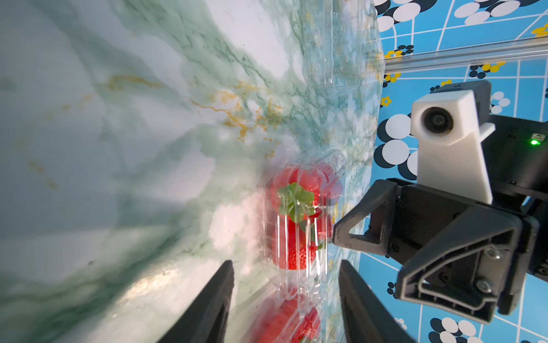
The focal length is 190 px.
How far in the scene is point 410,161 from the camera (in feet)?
1.975

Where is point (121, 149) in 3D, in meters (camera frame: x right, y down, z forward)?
(-0.062, -0.009, 0.081)

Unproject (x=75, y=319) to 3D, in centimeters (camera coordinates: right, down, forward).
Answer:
(-7.4, 5.2, 7.9)

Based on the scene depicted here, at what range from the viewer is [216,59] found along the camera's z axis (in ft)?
0.352

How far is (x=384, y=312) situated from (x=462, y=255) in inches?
3.65

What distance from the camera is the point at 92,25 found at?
0.068m

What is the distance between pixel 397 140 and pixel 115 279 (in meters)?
0.733

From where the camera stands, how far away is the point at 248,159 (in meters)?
0.138

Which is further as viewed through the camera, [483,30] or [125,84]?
[483,30]

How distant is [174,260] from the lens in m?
0.107

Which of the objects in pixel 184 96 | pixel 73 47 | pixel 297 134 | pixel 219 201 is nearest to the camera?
pixel 73 47

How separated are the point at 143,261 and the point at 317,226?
122 mm

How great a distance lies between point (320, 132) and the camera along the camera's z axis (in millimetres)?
233

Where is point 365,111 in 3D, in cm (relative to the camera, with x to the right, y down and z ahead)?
(20.2, -12.6, 41.3)

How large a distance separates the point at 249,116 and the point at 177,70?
51 millimetres

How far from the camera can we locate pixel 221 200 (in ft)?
0.407

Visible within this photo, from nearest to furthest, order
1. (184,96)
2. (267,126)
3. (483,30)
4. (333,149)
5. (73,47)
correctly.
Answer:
1. (73,47)
2. (184,96)
3. (267,126)
4. (333,149)
5. (483,30)

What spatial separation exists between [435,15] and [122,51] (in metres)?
0.640

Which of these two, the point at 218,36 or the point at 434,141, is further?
the point at 434,141

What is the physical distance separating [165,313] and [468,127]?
213mm

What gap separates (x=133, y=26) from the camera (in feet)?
0.252

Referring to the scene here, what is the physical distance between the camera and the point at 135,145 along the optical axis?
0.085 metres

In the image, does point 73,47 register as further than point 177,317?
No
